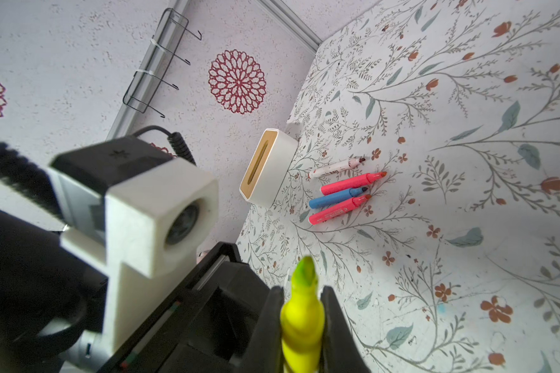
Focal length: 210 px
Left/right direction to push the flowered table cover located at column 458, row 86 to the white pen located at column 348, row 164: left.
Moving the flowered table cover located at column 458, row 86 over to the blue pen located at column 337, row 197 requires a horizontal shift in the frame to the left.
For the blue pen located at column 337, row 197 versus the flowered table cover located at column 458, row 86 in the camera frame, the vertical direction is down.
the on-screen vertical direction for getting the flowered table cover located at column 458, row 86 to the white pen located at column 348, row 164 is down
